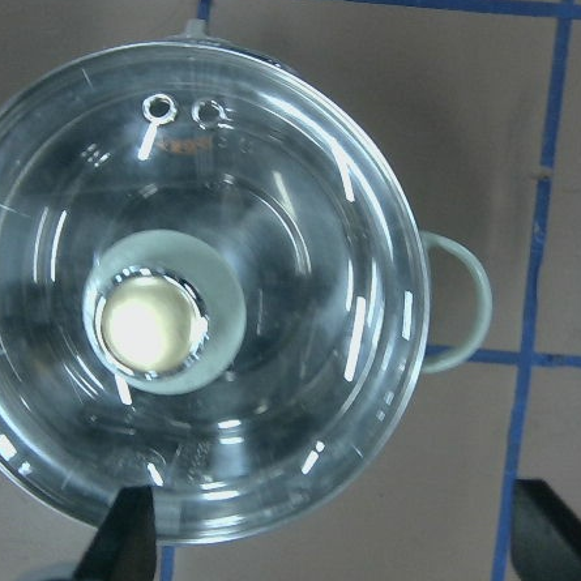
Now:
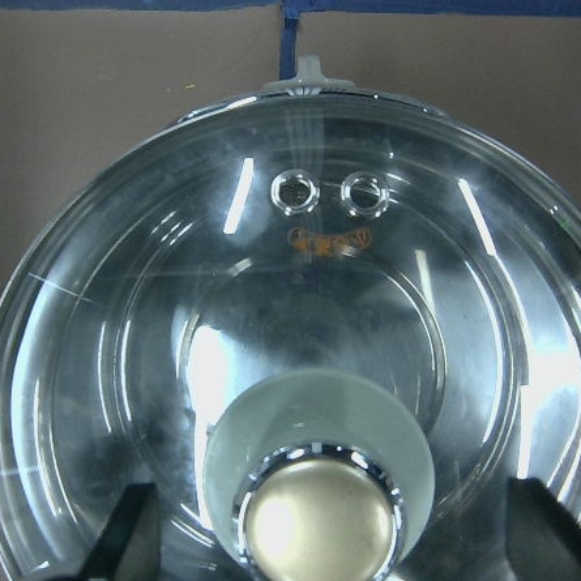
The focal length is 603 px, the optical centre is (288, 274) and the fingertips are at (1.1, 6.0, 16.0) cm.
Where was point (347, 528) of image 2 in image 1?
[171, 324]
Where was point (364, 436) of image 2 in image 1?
[197, 277]
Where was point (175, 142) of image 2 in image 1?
[83, 72]
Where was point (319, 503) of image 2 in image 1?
[155, 305]
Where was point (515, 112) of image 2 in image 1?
[384, 81]
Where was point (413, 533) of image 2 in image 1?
[227, 348]
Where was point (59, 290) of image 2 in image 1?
out of view
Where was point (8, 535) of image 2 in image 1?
out of view
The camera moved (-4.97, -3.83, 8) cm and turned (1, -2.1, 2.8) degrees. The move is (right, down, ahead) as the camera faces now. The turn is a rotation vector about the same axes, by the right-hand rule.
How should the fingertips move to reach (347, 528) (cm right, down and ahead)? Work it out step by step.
Same point in image 1: (171, 324)
Lens distortion: small
With the camera's turn undone = (171, 324) rotated by (-1, 2.1, -2.8) degrees = (196, 339)
Parallax in y = 339 - 528 = -189 px
Pixels from centre = 339 - 274 = 65 px
Depth = (focal length · move down - pixels from centre · move ahead) / parallax = (603 · (-3.83) - 65 · 8) / (-189) = (-2309.49 - 520) / (-189) = -2829.49 / (-189) = 15.0 cm
Right of the camera = (x - centre x) · depth / focal length = (347 - 288) · 15.0 / 603 = 1.5 cm
Down from the camera = (y - centre y) · depth / focal length = (528 - 274) · 15.0 / 603 = 6.3 cm
From the fingertips = (right, down, depth) - fingertips = (1.5, 6.3, 15.0) - (1.1, 6.0, 16.0) = (0.4, 0.3, -1.0) cm
Between the fingers? yes
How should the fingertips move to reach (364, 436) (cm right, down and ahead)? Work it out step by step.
Same point in image 1: (197, 277)
Lens distortion: small
With the camera's turn undone = (197, 277) rotated by (-1, 2.1, -2.8) degrees = (220, 291)
Parallax in y = 291 - 436 = -145 px
Pixels from centre = 291 - 274 = 17 px
Depth = (focal length · move down - pixels from centre · move ahead) / parallax = (603 · (-3.83) - 17 · 8) / (-145) = (-2309.49 - 136) / (-145) = -2445.49 / (-145) = 16.9 cm
Right of the camera = (x - centre x) · depth / focal length = (364 - 288) · 16.9 / 603 = 2.1 cm
Down from the camera = (y - centre y) · depth / focal length = (436 - 274) · 16.9 / 603 = 4.5 cm
From the fingertips = (right, down, depth) - fingertips = (2.1, 4.5, 16.9) - (1.1, 6.0, 16.0) = (1.0, -1.5, 0.9) cm
Between the fingers? maybe
